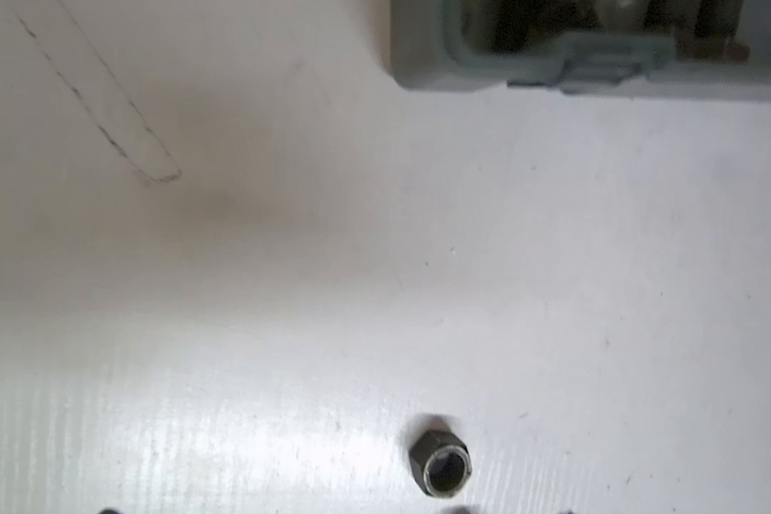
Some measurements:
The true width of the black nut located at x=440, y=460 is 2.3 centimetres.
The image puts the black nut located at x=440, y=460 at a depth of 18.4 centimetres.
